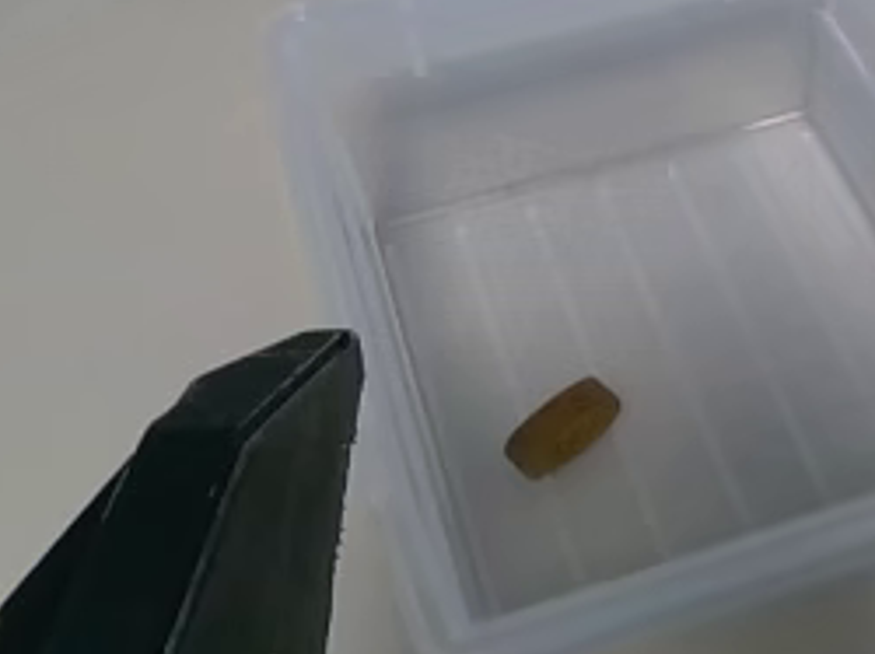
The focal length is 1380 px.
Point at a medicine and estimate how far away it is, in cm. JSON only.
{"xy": [568, 431], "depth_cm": 21.5}
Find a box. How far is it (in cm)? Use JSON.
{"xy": [705, 250], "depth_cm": 24.6}
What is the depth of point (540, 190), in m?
0.255
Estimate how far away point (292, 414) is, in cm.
11.0
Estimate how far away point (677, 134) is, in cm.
25.9
